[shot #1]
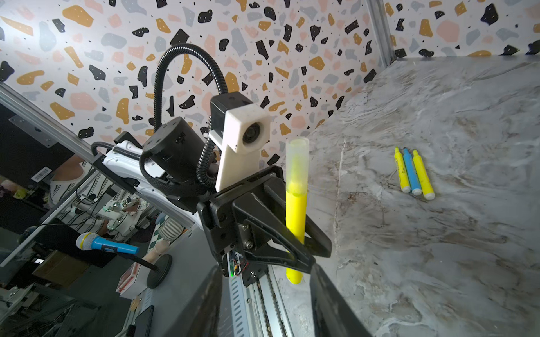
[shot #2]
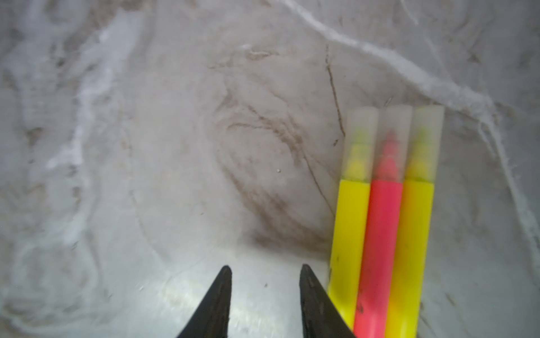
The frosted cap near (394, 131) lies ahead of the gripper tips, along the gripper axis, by 1.5in.
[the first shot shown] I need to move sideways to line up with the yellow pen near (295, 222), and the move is 0.9in right.
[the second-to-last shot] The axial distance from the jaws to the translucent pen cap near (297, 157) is 1.9in.
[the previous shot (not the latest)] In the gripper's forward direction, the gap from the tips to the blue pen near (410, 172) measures 10.8in.
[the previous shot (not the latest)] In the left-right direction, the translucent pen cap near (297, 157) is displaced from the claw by 0.8in right.
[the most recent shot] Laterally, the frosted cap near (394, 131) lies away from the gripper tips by 2.8in right.
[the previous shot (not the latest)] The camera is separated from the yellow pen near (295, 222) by 5.6in.
